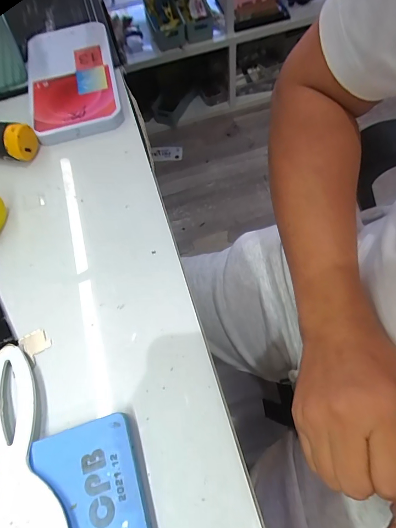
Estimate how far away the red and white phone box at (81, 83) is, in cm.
35.7
